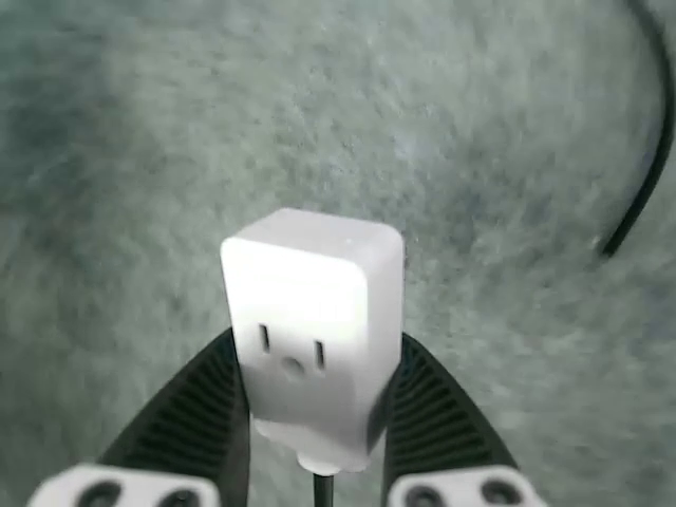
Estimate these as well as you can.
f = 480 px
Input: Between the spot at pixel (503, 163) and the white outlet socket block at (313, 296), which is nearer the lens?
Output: The white outlet socket block at (313, 296)
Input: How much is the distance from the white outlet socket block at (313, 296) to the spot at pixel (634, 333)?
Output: ~17.6 cm
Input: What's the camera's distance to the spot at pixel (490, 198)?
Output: ~19.7 cm
